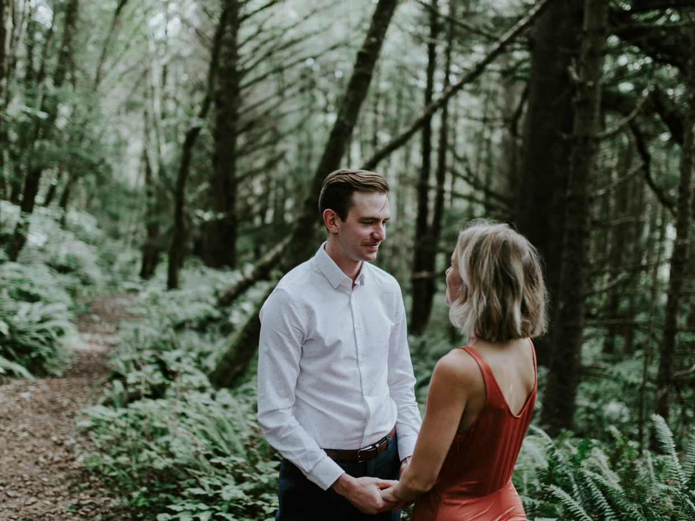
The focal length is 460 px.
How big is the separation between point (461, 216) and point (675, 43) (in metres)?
9.28

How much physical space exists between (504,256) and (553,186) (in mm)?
6022

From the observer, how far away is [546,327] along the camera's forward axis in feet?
6.36

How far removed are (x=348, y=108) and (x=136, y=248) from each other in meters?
23.6

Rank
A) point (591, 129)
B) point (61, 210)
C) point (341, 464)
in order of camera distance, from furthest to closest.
point (61, 210) → point (591, 129) → point (341, 464)

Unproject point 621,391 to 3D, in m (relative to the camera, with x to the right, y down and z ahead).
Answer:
(4.51, 2.16, 7.36)

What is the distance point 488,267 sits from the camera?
175cm

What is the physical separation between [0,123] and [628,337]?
14.5m

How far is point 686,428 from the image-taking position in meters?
5.30

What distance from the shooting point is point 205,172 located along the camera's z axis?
1519 centimetres

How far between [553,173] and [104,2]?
14439 millimetres

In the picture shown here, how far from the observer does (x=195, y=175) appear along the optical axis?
16.0 metres

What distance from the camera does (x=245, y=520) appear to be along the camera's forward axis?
3.45m

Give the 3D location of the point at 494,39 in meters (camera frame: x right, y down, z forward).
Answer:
(2.24, -3.37, 6.88)

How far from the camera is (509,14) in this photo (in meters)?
12.4

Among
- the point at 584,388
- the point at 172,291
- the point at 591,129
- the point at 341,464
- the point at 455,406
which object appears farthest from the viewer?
the point at 172,291

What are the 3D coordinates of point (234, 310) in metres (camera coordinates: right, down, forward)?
(-2.30, 1.01, 9.41)

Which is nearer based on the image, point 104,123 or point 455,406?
point 455,406

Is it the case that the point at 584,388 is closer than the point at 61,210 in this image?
Yes

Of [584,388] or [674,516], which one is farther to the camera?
[584,388]

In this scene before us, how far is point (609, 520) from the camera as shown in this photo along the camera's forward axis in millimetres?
2798

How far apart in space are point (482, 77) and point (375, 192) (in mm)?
14786

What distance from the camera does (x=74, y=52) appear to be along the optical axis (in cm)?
1203
